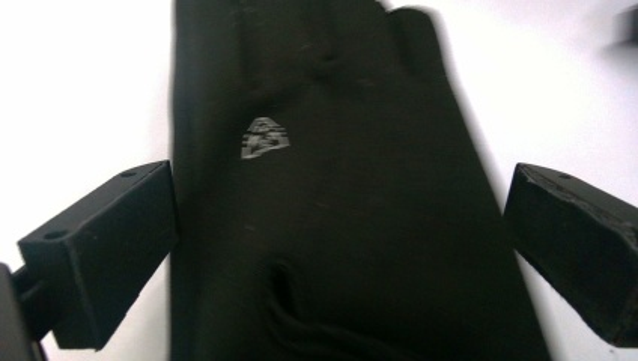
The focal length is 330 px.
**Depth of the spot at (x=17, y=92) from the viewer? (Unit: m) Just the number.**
0.138

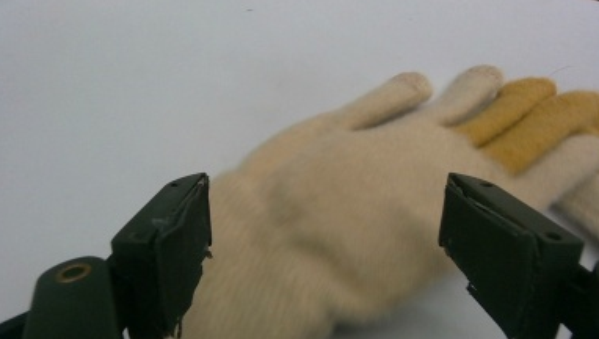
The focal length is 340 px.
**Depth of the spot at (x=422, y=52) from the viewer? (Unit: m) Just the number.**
0.201

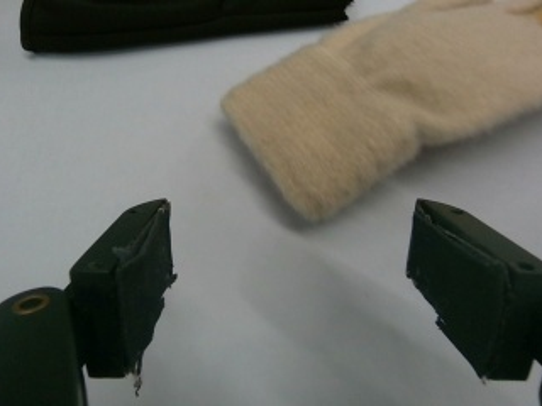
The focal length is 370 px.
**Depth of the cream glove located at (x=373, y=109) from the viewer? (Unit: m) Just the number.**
0.140

